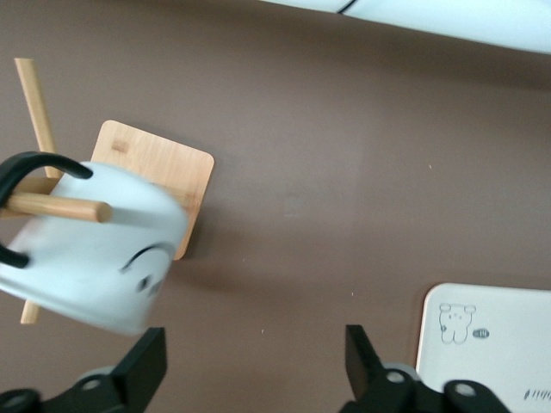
Is the cup located at <95, 253> positioned less than 7 centimetres from the arm's fingertips?
A) Yes B) No
Answer: B)
